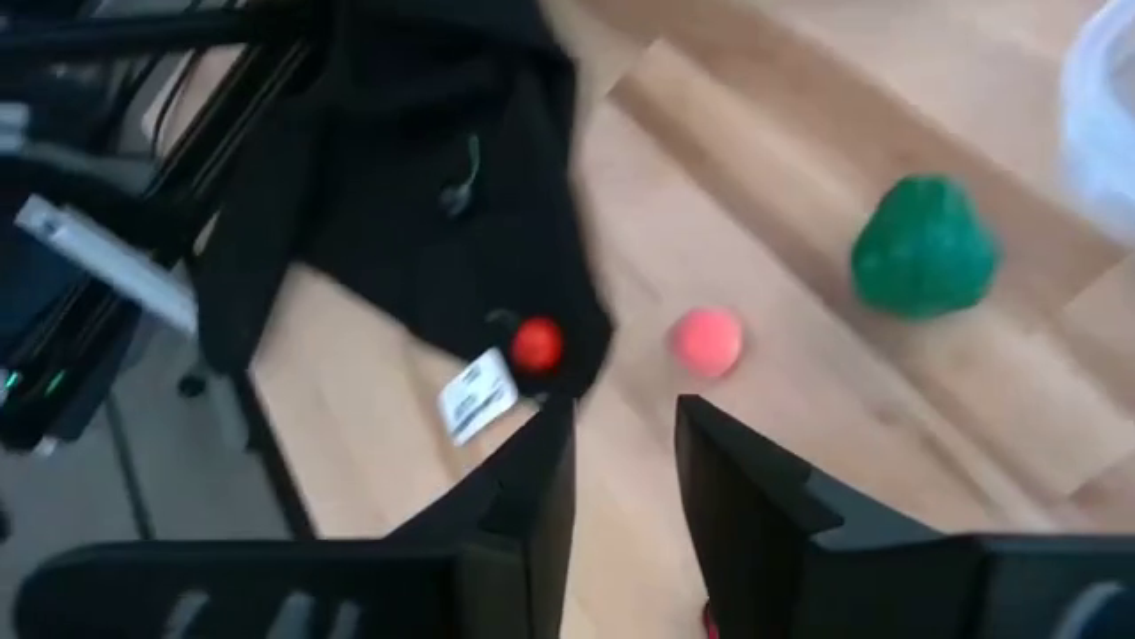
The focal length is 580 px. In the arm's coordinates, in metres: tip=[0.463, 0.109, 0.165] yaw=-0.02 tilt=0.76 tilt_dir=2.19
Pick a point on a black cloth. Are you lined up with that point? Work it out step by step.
Black cloth: pixel (426, 196)
Where the gripper would land if lowered vertically: (789, 441)
Gap right in the image ≈ -0.199 m
Gap up in the image ≈ 0.150 m
Image right, in the arm's axes = (cos(yaw), sin(yaw)) = (cos(-0.02), sin(-0.02)) = (1.000, -0.020)
Image up, in the arm's axes = (-sin(yaw), cos(yaw)) = (0.020, 1.000)
Move = gap right × image right + gap up × image up = -0.199 × (1.000, -0.020) + 0.150 × (0.020, 1.000) = (-0.196, 0.154) m
New position = tip + move = (0.463, 0.109) + (-0.196, 0.154) = (0.267, 0.263) m
Distance to move = √((-0.196)² + 0.154²) = 0.249 m
Lined up (within 0.02 m)? 0.249 ≥ 0.02, so no
